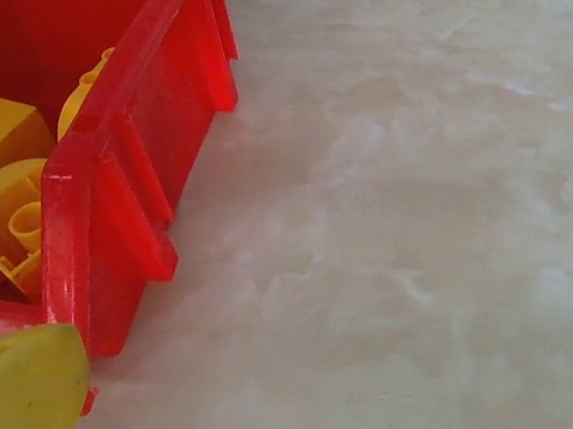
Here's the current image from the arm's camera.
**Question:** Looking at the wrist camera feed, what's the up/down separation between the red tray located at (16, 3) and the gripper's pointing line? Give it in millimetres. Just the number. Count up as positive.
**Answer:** 19

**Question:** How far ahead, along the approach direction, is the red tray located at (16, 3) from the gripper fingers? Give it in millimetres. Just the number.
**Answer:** 193

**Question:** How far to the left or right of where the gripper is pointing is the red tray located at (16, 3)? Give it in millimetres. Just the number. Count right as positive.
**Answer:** -160

